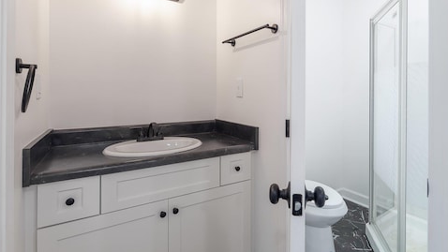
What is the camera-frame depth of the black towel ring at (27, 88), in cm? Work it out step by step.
Edges: (22, 60), (22, 112)
Actual size parallel to the image plane ≈ 18.9 cm
Size in the image = 112 - 60 = 52 px
Focal length ≈ 230 px
Distance from the camera = focal length · actual size / size in the image = 230 · 18.9 / 52 = 83.6 cm
